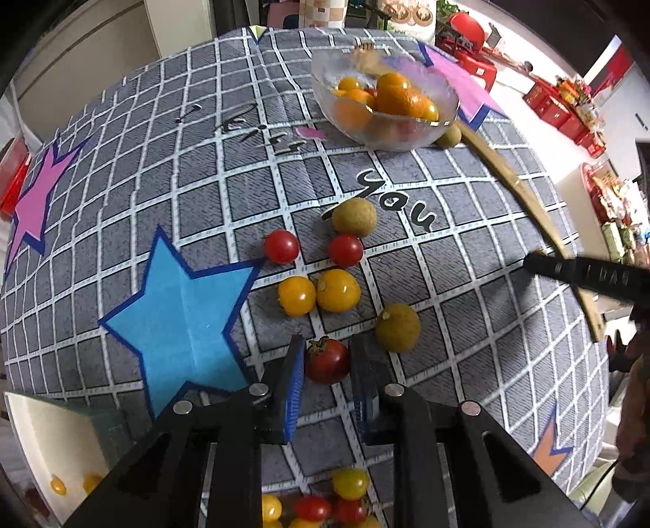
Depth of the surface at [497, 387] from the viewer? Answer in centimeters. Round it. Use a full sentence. The surface at [497, 387] has a depth from the camera of 14 cm.
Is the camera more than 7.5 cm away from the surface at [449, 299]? Yes
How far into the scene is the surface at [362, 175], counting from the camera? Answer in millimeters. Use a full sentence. The depth of the surface at [362, 175] is 172 mm.
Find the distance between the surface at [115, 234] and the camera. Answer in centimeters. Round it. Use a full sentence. From where the picture was taken, the surface at [115, 234] is about 14 cm away.
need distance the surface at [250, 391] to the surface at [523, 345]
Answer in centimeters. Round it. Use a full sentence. The real-world distance between the surface at [250, 391] and the surface at [523, 345] is approximately 20 cm.
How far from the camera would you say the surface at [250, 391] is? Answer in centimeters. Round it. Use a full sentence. The surface at [250, 391] is at a depth of 8 cm.
